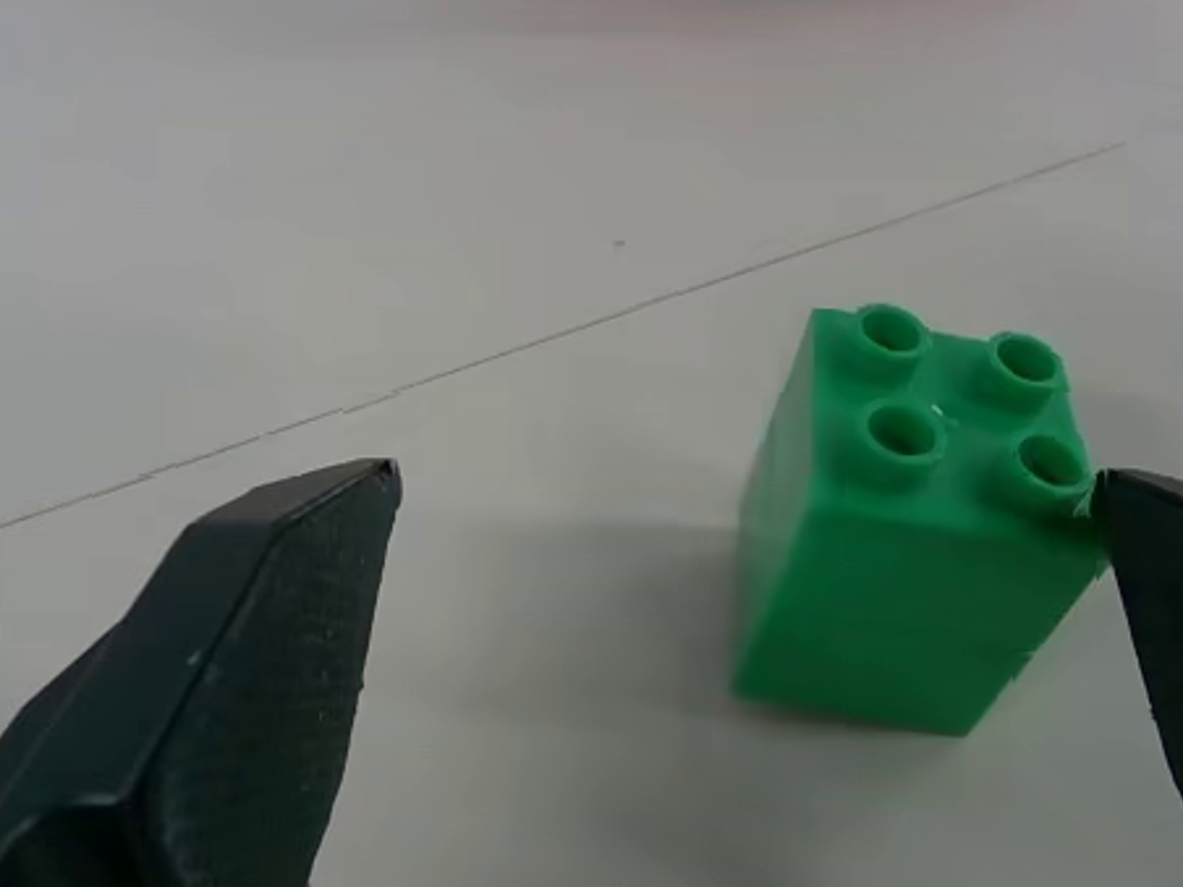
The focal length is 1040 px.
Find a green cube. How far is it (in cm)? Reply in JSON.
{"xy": [919, 537], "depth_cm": 10.4}
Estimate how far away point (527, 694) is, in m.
0.124
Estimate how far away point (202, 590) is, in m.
0.068
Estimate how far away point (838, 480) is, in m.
0.106
